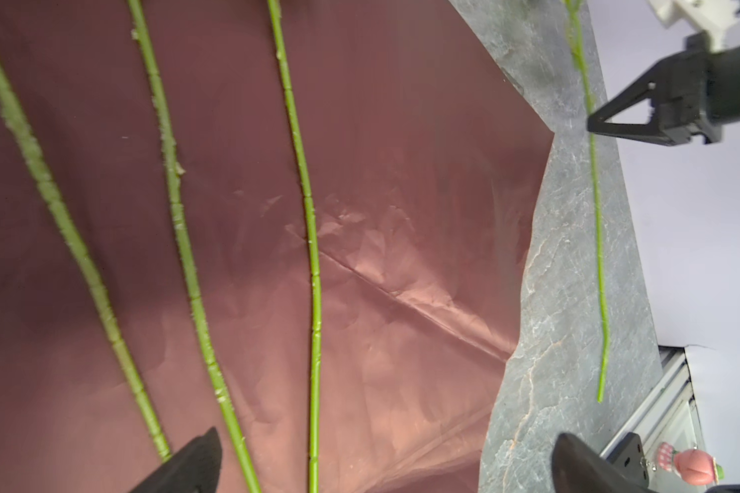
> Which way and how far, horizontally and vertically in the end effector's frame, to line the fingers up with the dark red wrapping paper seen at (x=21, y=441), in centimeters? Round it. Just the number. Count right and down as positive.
[-16, 5]
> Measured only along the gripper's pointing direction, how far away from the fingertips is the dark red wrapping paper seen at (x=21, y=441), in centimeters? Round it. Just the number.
4
